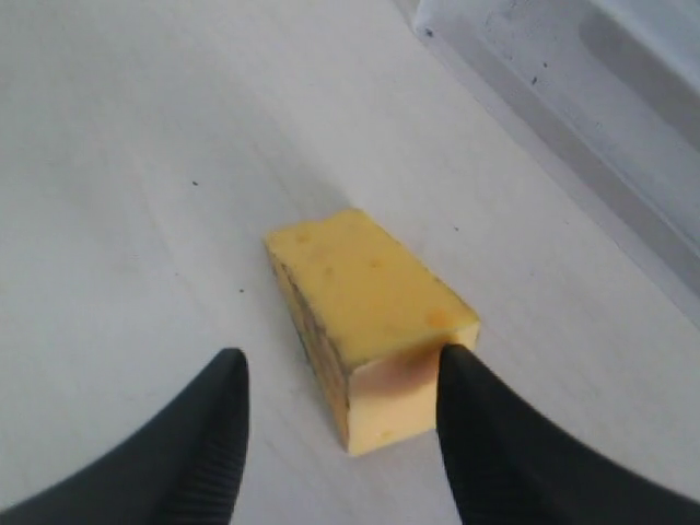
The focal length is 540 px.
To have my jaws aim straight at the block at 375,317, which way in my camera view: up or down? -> up
